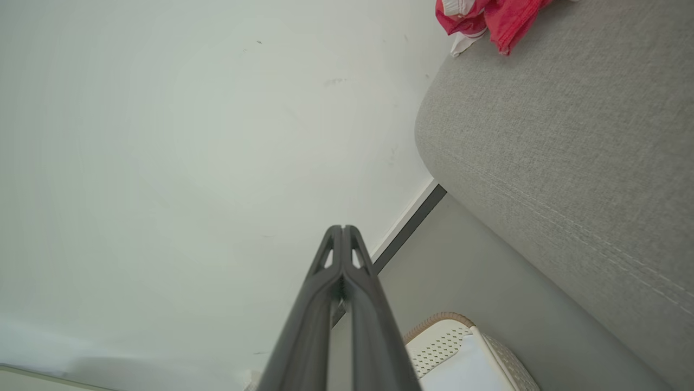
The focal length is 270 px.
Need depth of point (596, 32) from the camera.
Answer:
That's 170 mm.
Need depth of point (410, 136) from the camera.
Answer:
That's 674 mm.
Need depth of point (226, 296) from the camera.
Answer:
That's 824 mm.
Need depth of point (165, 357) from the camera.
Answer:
That's 910 mm.
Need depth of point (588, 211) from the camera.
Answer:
That's 162 mm.
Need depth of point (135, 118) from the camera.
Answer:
That's 551 mm.
